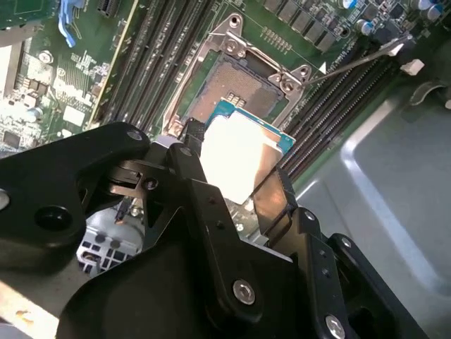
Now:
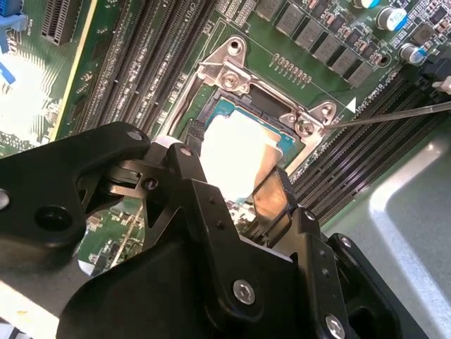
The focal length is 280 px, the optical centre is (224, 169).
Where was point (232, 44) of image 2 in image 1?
[233, 19]
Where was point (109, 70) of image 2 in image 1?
[141, 38]
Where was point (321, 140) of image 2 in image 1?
[301, 96]
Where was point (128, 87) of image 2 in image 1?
[155, 53]
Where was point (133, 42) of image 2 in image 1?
[161, 17]
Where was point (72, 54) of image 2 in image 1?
[115, 26]
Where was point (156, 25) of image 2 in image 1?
[177, 5]
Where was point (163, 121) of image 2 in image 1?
[179, 81]
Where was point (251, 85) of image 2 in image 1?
[246, 51]
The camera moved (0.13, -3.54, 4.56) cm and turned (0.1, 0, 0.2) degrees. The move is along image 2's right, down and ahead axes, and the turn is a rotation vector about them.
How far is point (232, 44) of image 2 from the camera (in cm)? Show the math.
In image 1: (233, 19)
Lens distortion: small
With the camera's turn undone = (233, 19) rotated by (-0.1, 0, -0.2) degrees = (232, 20)
Shift in y = 20 - 44 = -24 px
Pixels from centre = 20 - 169 = -149 px
Depth = (focal length × move down - pixels from centre × move ahead) / shift = (280 × (-3.54) - (-149) × 4.56) / (-24) = (-991.2 - (-679.44)) / (-24) = -311.76 / (-24) = 13.0 cm
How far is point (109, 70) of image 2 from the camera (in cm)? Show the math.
In image 1: (141, 38)
Lens distortion: small
With the camera's turn undone = (141, 38) rotated by (-0.1, 0, -0.2) degrees = (141, 39)
Shift in x = 141 - 109 = 32 px
Pixels from centre = 141 - 224 = -83 px
Depth = (focal length × move right - pixels from centre × move ahead) / shift = (280 × 0.13 - (-83) × 4.56) / 32 = (36.4 - (-378.48)) / 32 = 414.88 / 32 = 13.0 cm
